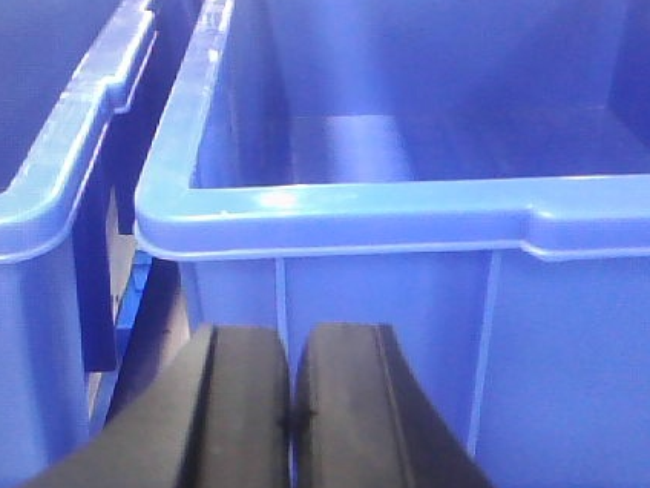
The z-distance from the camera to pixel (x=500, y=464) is 31 centimeters.
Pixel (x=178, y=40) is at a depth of 54 centimeters.
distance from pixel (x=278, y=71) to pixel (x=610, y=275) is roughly 45 centimeters
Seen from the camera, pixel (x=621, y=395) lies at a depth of 29 centimeters.
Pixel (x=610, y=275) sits 25 centimeters from the camera.
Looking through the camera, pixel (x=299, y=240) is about 24 centimeters away.
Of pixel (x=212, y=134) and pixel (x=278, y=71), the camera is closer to pixel (x=212, y=134).
